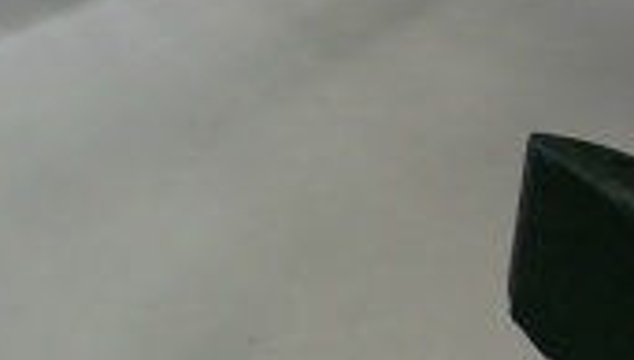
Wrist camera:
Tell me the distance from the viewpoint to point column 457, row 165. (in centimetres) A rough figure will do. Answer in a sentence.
The camera sees point column 457, row 165 at a depth of 25 cm.
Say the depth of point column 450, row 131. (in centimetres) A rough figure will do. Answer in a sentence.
The depth of point column 450, row 131 is 26 cm.
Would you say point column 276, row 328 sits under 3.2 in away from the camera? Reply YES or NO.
NO
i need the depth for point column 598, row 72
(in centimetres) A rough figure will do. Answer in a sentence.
The depth of point column 598, row 72 is 31 cm.
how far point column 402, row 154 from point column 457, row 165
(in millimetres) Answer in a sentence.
Measured point to point, point column 402, row 154 and point column 457, row 165 are 17 mm apart.
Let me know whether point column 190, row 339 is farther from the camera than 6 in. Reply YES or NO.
YES
